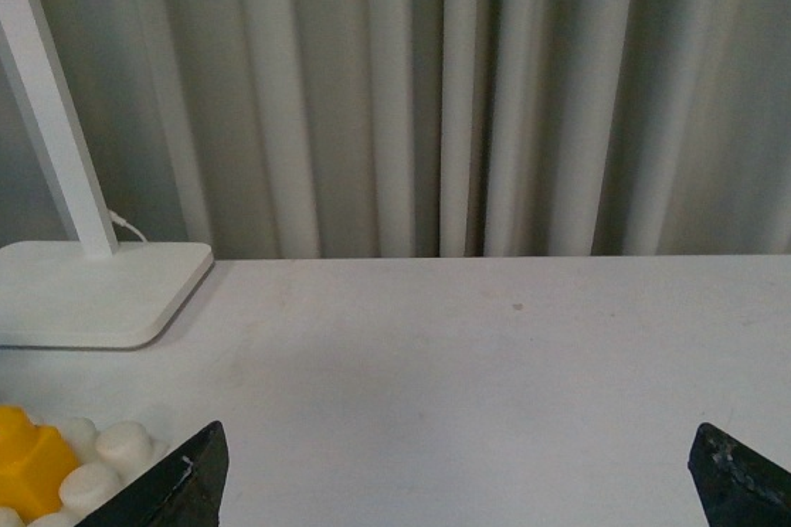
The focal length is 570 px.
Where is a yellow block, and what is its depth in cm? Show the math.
Pixel: (12, 462)
Edges: (11, 506), (14, 406)
Apparent span = √((14 - 11)² + (506 - 406)²) = 100 px
Real span ≈ 4.7 cm
Distance = focal length × real span / apparent span = 570 × 4.7 / 100 = 26.8 cm
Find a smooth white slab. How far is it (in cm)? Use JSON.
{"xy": [462, 434], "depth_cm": 33.9}
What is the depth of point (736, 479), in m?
0.087
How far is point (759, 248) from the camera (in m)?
0.575
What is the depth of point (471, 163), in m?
0.537
